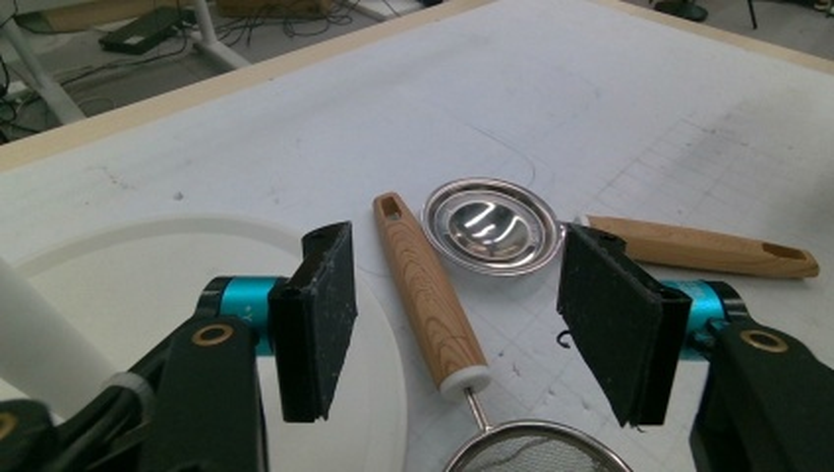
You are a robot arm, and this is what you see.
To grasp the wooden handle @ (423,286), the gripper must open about 2.2 centimeters.
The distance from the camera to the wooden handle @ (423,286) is 18.4 centimeters.
